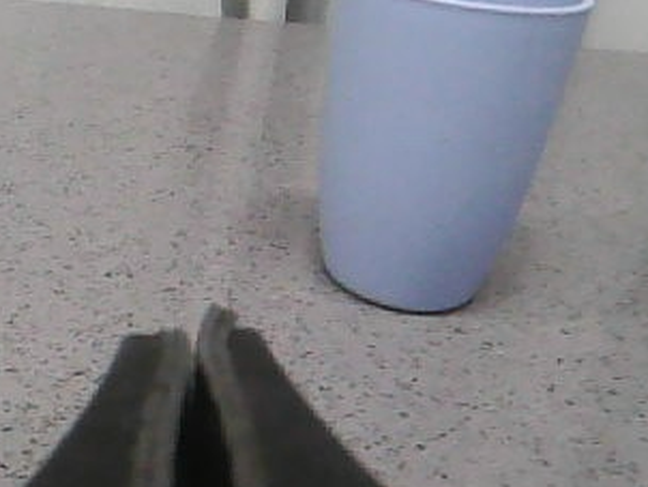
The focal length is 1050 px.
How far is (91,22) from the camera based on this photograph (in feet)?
2.035

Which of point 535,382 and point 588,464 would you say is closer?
point 588,464

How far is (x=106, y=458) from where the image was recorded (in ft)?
0.294

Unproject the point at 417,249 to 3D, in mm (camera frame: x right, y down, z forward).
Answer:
(29, 2, 339)

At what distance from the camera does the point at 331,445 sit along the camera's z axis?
0.094 metres

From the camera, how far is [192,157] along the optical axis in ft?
1.474

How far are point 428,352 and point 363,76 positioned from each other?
0.087 meters

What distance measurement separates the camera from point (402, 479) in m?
0.273

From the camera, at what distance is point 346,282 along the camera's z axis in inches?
14.06

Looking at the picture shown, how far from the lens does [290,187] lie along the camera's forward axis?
0.435 meters

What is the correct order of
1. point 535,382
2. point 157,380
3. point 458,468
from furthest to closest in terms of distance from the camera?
point 535,382
point 458,468
point 157,380

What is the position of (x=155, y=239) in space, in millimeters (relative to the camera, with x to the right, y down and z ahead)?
(-60, -1, 370)

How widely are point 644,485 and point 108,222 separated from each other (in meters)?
0.193

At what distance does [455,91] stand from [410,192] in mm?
36

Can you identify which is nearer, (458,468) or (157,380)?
(157,380)

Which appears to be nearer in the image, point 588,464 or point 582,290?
point 588,464

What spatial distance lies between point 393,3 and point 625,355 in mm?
137

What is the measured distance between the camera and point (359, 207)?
339mm

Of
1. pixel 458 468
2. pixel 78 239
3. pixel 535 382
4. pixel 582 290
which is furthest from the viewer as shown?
pixel 582 290

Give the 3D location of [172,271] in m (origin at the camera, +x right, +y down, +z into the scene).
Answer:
(-0.050, 0.010, 0.351)

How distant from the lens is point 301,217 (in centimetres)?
41.0

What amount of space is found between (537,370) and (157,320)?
4.57 inches
